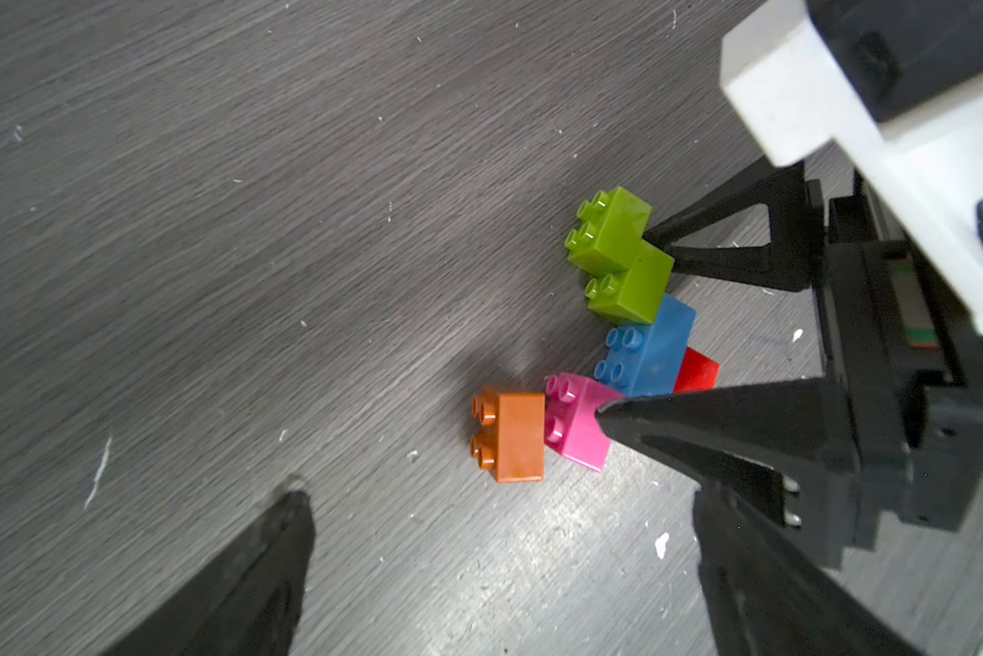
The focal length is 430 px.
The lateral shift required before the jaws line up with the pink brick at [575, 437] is 1.3 inches to the right.
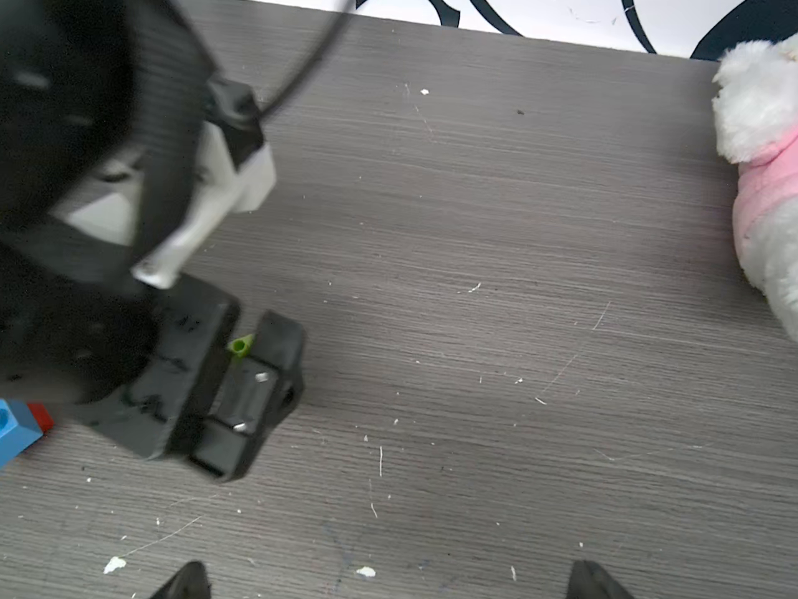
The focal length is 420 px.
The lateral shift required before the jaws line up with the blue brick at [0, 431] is 8.5 inches to the left.
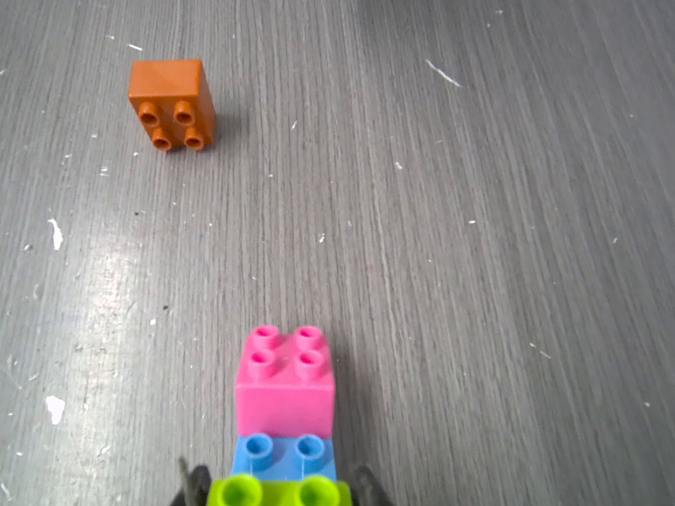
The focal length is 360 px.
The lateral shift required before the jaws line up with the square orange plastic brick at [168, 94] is 2.2 inches to the left.
